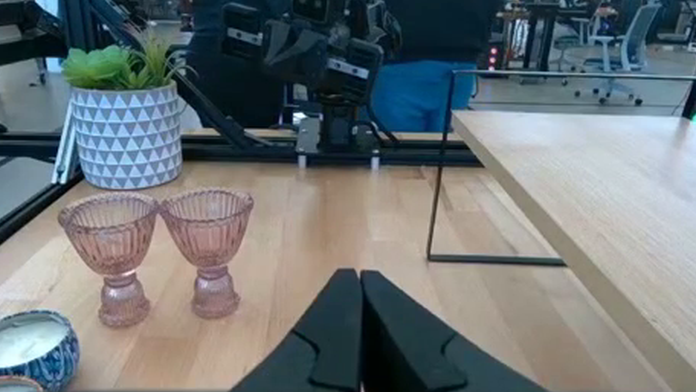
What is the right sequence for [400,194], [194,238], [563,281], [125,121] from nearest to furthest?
[194,238] < [563,281] < [125,121] < [400,194]

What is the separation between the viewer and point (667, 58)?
4.513 m

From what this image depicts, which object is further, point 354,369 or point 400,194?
point 400,194

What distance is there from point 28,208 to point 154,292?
25.5 cm

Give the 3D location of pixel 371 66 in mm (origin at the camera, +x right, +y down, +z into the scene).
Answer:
(26, -147, 570)

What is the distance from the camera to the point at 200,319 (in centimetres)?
38.1

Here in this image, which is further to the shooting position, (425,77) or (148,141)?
(425,77)

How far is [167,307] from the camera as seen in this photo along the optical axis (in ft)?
1.287

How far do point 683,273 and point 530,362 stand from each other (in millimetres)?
191

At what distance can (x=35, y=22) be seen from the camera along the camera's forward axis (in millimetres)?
686

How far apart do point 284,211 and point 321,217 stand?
45mm

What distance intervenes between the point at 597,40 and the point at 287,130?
4624mm

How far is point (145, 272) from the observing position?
1.442 ft

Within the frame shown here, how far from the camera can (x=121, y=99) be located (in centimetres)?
57.0

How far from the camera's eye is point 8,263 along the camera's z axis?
1.448 feet

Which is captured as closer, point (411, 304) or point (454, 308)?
point (411, 304)

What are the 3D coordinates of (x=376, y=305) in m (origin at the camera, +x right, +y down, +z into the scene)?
(0.005, 0.019, 0.086)

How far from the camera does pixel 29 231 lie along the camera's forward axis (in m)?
0.503

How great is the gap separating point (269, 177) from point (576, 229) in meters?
0.500

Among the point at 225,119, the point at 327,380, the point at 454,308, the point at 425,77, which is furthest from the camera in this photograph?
the point at 425,77

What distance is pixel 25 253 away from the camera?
458mm

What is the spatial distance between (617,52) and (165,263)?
507.6 centimetres

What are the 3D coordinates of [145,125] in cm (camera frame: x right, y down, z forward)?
(-24.7, -8.6, 59.3)
